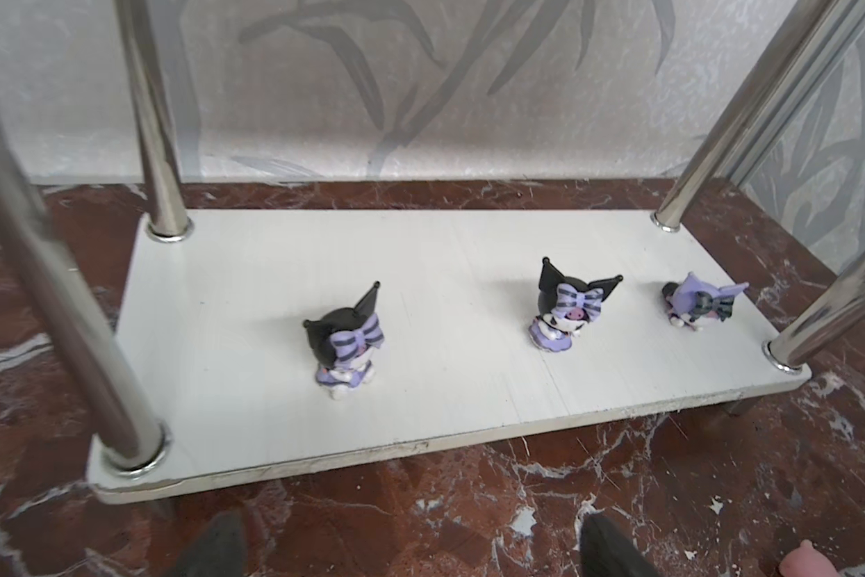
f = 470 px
A tight bounding box around the pale purple horned plastic figurine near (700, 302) must grow to also include the lilac bow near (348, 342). Which side edge has to be pushed outward, the right or left one? -> left
Once the picture is given a quarter turn to the left, is the pale purple horned plastic figurine positioned lower or higher than the lilac bow? -> higher
